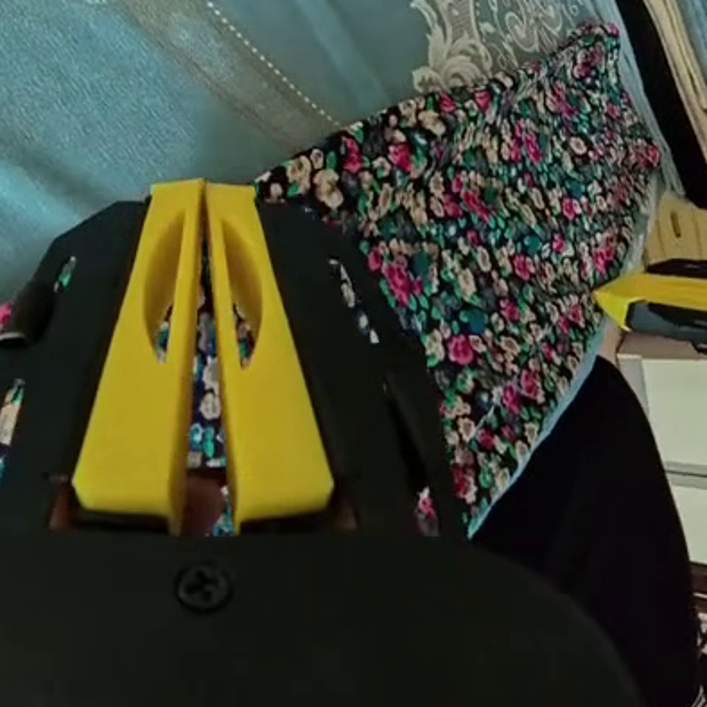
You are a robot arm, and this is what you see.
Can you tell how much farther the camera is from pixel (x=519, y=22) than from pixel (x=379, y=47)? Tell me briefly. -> Depth-wise, pixel (x=519, y=22) exceeds pixel (x=379, y=47) by 10.3 centimeters.
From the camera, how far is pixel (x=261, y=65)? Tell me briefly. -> The distance between the lens and pixel (x=261, y=65) is 24.6 centimeters.
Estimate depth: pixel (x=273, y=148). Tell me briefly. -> From the viewpoint of this photo, pixel (x=273, y=148) is 25.8 centimeters away.
